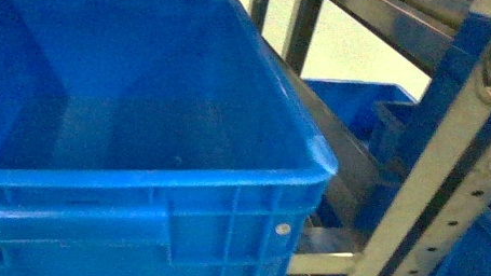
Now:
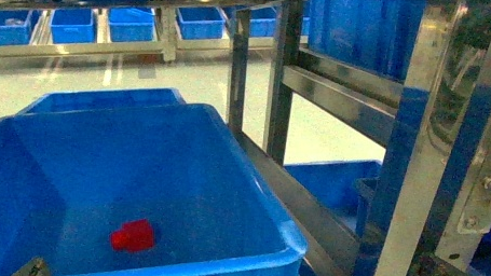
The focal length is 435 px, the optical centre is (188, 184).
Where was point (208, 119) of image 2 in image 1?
[233, 14]
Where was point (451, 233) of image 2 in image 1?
[482, 169]
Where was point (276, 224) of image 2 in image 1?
[304, 139]
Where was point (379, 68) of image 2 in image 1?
out of view
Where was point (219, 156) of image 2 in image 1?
[240, 58]
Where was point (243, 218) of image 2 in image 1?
[261, 128]
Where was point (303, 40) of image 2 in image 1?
out of view
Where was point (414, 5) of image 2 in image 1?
out of view
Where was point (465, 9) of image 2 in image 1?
out of view
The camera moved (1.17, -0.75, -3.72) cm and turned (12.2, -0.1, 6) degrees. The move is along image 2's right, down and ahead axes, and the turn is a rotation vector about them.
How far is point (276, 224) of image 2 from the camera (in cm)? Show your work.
In image 1: (304, 139)
Lens distortion: small
With the camera's turn undone = (304, 139) rotated by (-12.2, 0.1, -6) degrees = (304, 220)
Shift in x = 304 - 276 = 28 px
Pixels from centre = 304 - 188 = 116 px
Depth = (focal length × move right - pixels from centre × move ahead) / shift = (435 × 1.17 - 116 × (-3.72)) / 28 = (508.95 - (-431.52)) / 28 = 940.47 / 28 = 33.6 cm
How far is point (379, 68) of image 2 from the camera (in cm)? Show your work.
In image 1: out of view, so can't triangulate
Estimated depth ≈ 77.3 cm
